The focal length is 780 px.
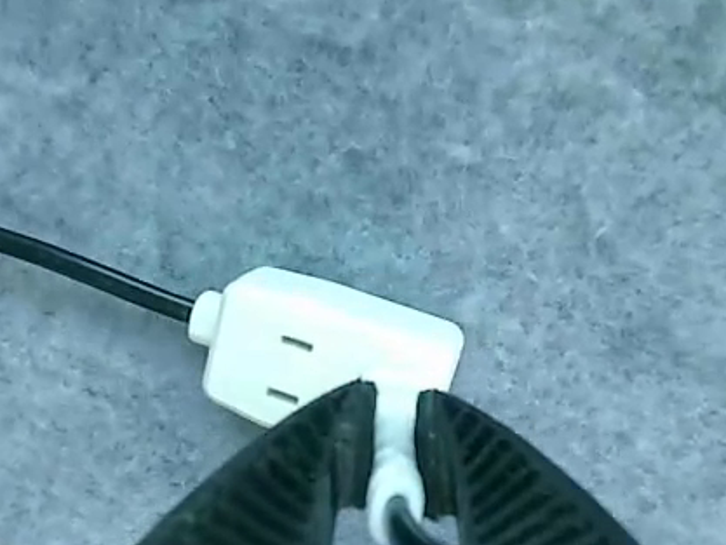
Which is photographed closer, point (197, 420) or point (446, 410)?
point (446, 410)

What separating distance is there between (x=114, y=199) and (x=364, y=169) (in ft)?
0.193

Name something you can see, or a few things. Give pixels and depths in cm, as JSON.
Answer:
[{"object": "held plug", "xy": [392, 481], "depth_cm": 11.5}, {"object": "socket block", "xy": [331, 345], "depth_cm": 16.0}]

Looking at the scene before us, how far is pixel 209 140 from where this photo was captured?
0.583 feet

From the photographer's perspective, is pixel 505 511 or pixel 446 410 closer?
pixel 505 511

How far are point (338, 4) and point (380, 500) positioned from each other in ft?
0.339

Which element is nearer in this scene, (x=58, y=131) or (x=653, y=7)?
(x=653, y=7)

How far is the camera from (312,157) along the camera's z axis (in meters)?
0.172

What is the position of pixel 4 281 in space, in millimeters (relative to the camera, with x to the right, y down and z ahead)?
(-84, 2, 197)

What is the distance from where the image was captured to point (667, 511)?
0.532 feet

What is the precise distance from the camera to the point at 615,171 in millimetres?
156

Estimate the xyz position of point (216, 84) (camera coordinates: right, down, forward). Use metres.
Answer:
(-0.031, -0.041, 0.175)

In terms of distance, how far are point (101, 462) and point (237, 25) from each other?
10.8cm

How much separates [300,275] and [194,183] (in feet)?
0.105

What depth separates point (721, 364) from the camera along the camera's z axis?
0.508 feet

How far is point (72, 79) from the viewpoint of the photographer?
7.23 inches

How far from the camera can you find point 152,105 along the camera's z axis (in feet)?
0.590

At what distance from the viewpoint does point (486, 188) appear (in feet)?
0.536
